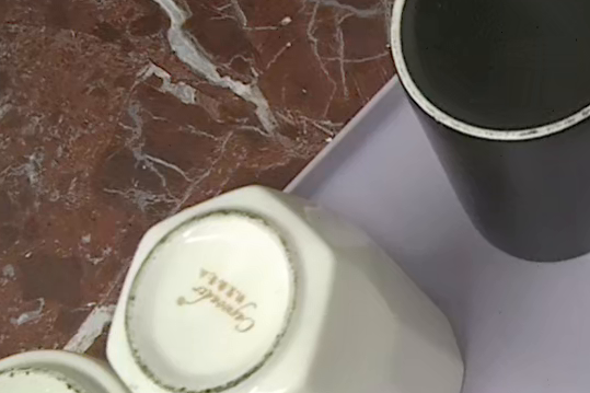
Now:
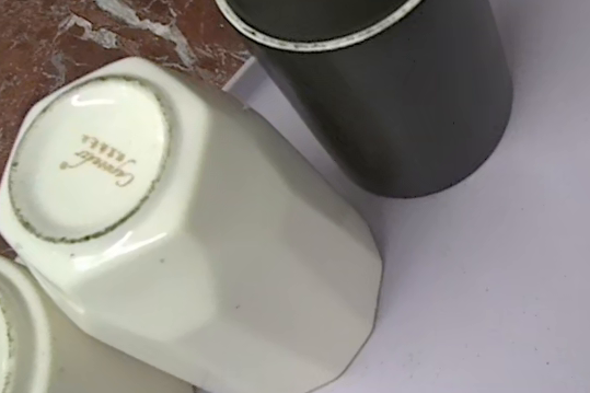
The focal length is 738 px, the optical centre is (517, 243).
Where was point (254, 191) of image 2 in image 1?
[368, 332]
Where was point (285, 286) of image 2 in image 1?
out of view
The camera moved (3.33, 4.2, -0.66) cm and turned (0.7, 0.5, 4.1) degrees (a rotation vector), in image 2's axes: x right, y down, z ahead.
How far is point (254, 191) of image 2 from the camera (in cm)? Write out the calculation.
Same point in image 1: (368, 332)
Lens distortion: small, but non-square pixels can throw off triangulation
Estimated depth ≈ 20.6 cm
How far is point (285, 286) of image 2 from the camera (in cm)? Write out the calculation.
Same point in image 1: out of view, so can't triangulate
Estimated depth ≈ 22.5 cm
